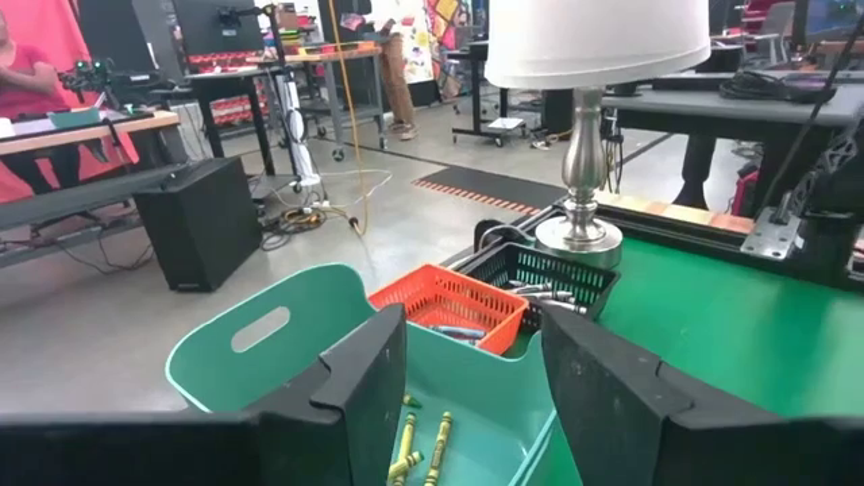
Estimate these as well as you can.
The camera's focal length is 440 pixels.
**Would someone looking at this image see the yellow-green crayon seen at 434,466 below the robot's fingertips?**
Yes.

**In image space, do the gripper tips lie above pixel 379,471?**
Yes.

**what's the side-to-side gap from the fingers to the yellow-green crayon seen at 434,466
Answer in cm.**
About 1.2 cm left, I think.

